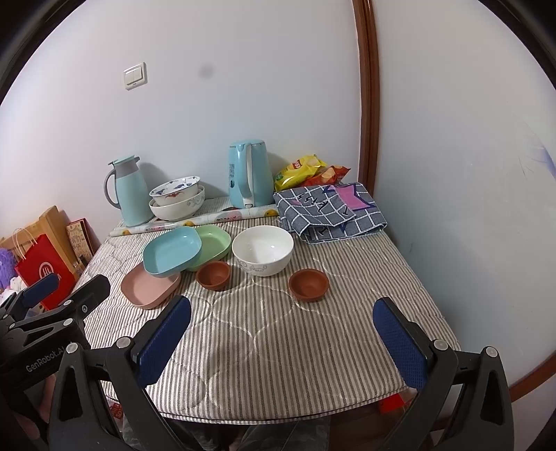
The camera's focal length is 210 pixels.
**Question:** Would you mind estimating how wide the blue electric kettle at (252,184) is? Tell me briefly.
**Answer:** The physical width of the blue electric kettle at (252,184) comes out to 12.6 cm.

**Question:** what depth is the blue thermos jug at (132,191) at
Tell me briefly.
**Answer:** The blue thermos jug at (132,191) is at a depth of 56.9 cm.

